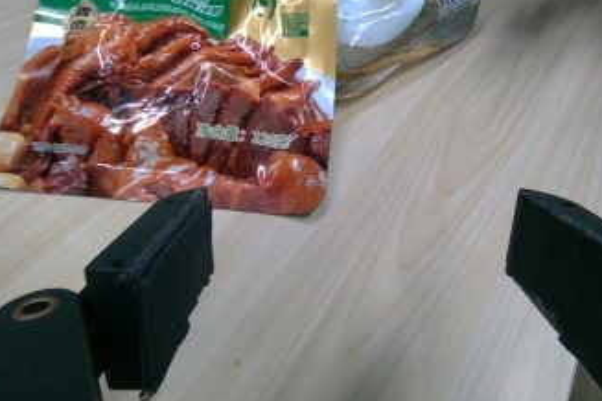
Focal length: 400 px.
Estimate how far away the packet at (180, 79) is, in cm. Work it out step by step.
Actual span ≈ 15.2 cm
Edge pixels: (25, 65), (333, 93)
Apparent span = √((333 - 25)² + (93 - 65)²) = 309 px
Depth = focal length × actual span / apparent span = 400 × 15.2 / 309 = 19.7 cm
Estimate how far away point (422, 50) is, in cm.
23.5
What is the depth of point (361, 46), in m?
0.214
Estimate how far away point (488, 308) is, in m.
0.151
